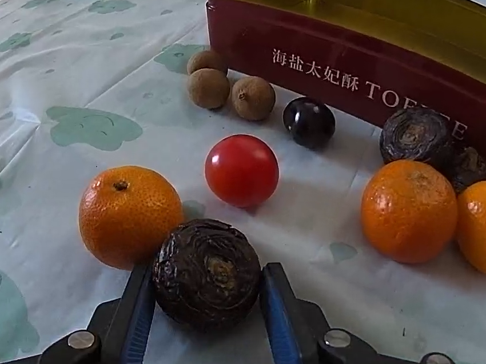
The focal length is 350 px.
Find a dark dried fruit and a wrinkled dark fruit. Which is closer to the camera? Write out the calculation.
Dark dried fruit: at (469, 168), depth: about 13.2 cm
Wrinkled dark fruit: at (206, 266), depth: about 11.0 cm
Compare the depths: 11.0 < 13.2
Closer to the camera: wrinkled dark fruit
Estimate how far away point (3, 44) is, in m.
0.344
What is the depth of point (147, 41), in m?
0.282
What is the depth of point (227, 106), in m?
0.207
